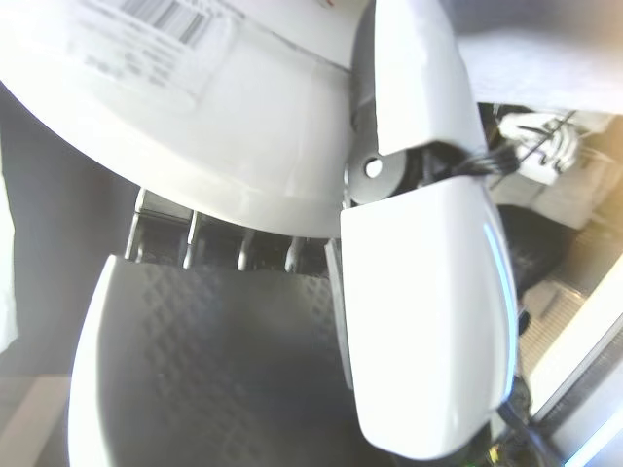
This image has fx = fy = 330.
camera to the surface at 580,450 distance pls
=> Around 35.2 centimetres.
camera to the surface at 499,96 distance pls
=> Around 29.6 centimetres.
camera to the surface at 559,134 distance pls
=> Around 72.6 centimetres.
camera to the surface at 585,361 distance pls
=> Around 36.5 centimetres.
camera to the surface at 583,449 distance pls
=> Around 35.0 centimetres.
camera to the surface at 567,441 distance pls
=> Around 36.6 centimetres.
